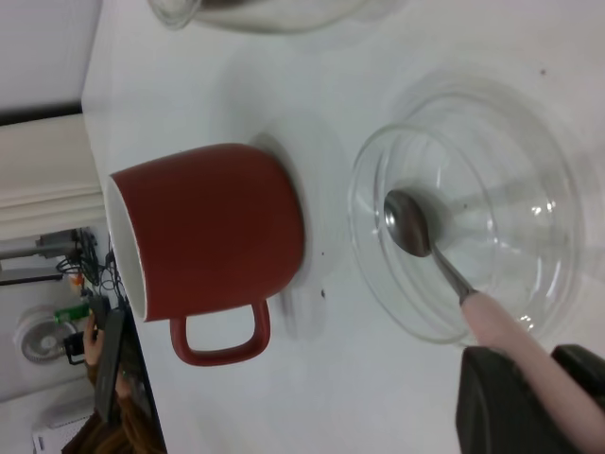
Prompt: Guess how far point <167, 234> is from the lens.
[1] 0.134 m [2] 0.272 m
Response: 2

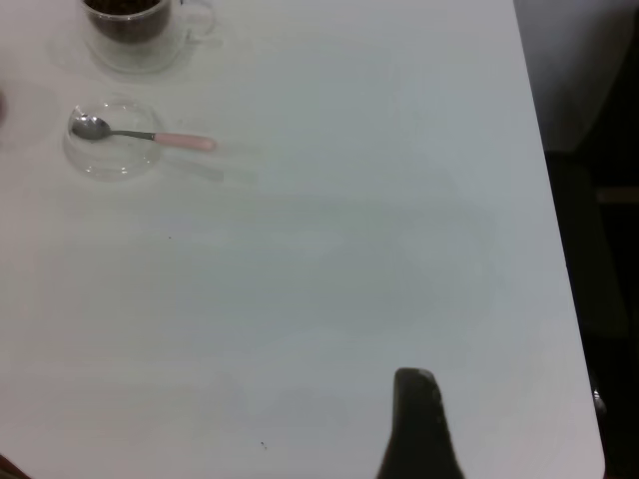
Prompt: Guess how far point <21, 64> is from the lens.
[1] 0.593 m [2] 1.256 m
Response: 1

